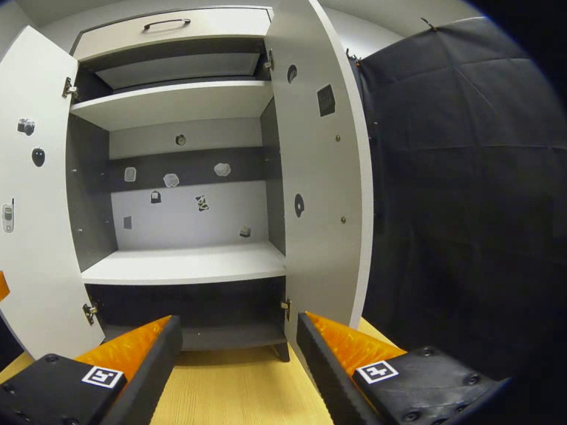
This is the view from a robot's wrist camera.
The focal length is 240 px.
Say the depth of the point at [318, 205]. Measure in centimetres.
26.4 cm

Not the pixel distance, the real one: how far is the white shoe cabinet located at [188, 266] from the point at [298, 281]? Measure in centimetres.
21.3 cm

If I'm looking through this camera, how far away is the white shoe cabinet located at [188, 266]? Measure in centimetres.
40.9 cm

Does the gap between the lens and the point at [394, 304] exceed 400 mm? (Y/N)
Y

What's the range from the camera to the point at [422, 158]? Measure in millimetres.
787 mm

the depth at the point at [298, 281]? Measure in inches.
13.2 in

